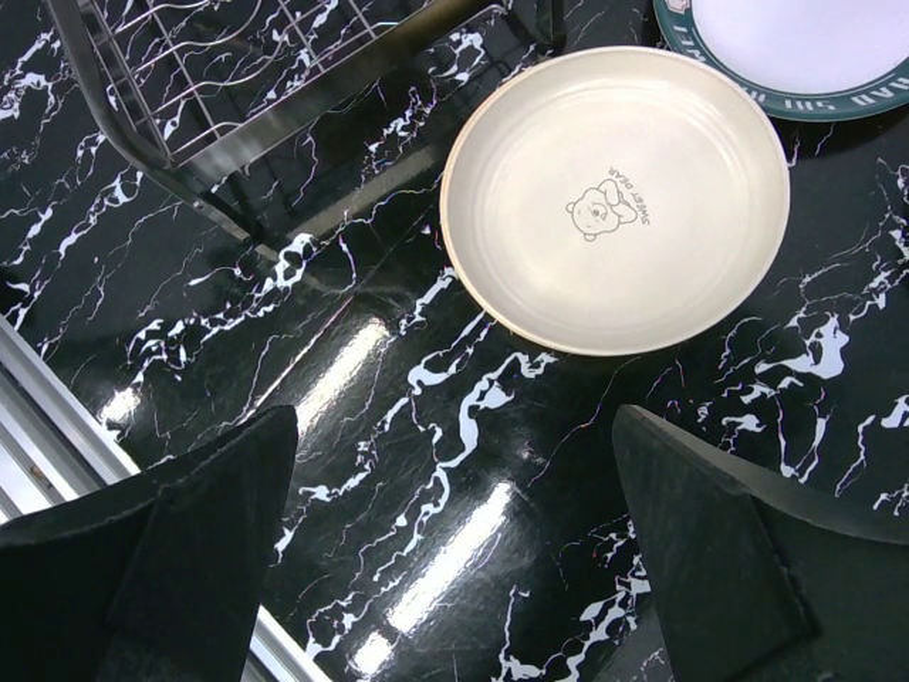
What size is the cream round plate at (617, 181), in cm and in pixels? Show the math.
Real span ~ 20.1 cm
Opposite edges: (443, 235), (786, 166)
Span in the image = sqrt((786 - 443)**2 + (235 - 166)**2) = 350 px
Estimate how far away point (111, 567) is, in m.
0.07
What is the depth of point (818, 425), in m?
0.32
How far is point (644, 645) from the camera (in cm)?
31.7
